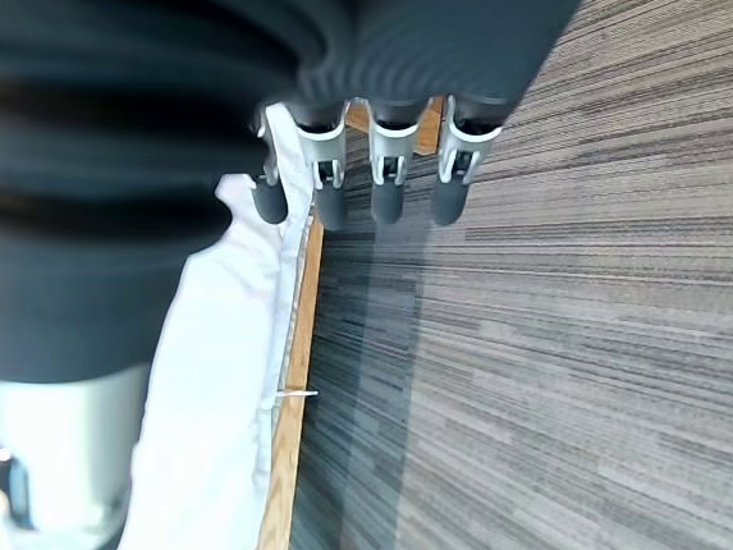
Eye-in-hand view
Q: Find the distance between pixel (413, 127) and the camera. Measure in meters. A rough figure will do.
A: approximately 0.13 m
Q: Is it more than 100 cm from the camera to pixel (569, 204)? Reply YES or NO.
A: NO
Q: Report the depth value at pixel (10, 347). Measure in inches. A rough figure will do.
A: approximately 3 in
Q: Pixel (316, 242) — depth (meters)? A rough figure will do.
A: approximately 0.72 m
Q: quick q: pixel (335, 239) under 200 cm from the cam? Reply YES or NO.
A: YES
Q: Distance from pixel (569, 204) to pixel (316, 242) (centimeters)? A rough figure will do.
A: approximately 42 cm
